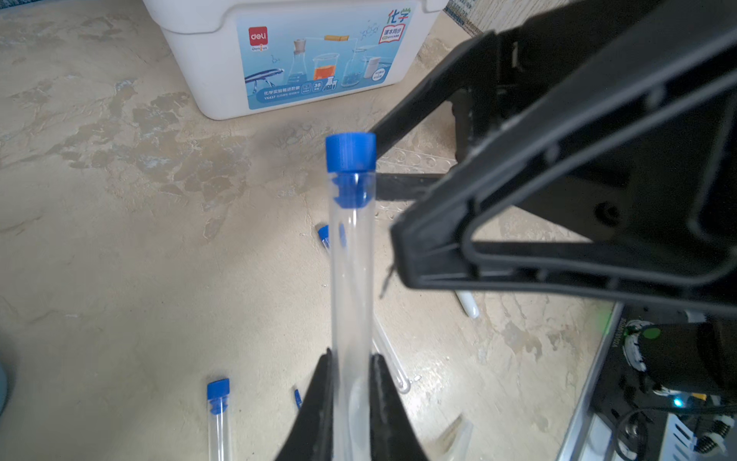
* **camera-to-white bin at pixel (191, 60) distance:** 22cm
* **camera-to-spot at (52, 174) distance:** 24cm
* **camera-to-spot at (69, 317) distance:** 20cm
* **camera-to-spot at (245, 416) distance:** 20cm
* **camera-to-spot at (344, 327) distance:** 8cm
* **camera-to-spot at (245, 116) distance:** 30cm
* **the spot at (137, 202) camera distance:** 24cm
